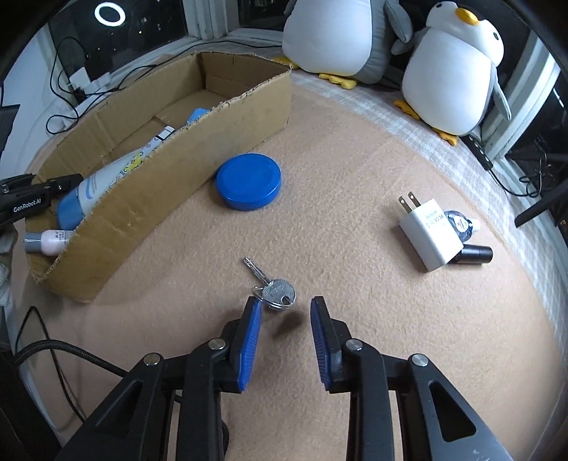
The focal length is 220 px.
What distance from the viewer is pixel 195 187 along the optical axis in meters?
0.16

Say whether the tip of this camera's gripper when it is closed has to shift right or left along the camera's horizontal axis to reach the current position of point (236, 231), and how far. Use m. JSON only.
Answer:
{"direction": "left", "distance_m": 0.035}

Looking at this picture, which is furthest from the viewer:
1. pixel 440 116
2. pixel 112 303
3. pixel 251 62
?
pixel 440 116

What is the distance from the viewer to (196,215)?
159mm

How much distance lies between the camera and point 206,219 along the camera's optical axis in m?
0.16

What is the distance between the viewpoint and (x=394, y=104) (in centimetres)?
23.8

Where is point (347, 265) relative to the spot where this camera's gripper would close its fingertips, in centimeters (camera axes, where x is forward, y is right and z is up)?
(1.7, 4.2, 2.4)

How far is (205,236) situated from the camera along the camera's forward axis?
15.2 cm

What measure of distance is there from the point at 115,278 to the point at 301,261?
14.9 centimetres

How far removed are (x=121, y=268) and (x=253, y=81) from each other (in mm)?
216

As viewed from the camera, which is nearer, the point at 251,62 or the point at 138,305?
the point at 138,305

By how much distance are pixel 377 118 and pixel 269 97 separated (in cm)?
15.3

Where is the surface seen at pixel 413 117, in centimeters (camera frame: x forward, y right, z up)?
(23.0, 18.1, 18.2)

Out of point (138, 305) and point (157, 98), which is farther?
point (157, 98)

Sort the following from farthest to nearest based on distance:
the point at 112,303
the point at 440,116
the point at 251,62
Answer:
the point at 440,116
the point at 251,62
the point at 112,303

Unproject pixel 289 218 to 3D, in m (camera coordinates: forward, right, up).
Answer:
(0.159, 0.003, 0.020)

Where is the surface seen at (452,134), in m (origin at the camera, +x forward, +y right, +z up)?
(0.204, 0.228, 0.153)

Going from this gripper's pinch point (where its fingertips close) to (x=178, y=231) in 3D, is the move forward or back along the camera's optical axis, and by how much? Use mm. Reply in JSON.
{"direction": "forward", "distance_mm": 24}

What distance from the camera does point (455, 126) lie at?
186 millimetres

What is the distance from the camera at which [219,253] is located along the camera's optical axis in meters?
0.15

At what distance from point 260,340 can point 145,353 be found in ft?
0.28

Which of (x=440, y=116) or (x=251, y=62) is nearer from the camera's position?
(x=251, y=62)

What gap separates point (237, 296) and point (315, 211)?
3.27 inches

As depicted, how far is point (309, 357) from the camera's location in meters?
0.12

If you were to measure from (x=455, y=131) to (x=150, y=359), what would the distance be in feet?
1.19

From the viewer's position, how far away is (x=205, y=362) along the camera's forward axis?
0.07 meters

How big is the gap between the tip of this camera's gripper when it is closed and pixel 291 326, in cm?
1.4
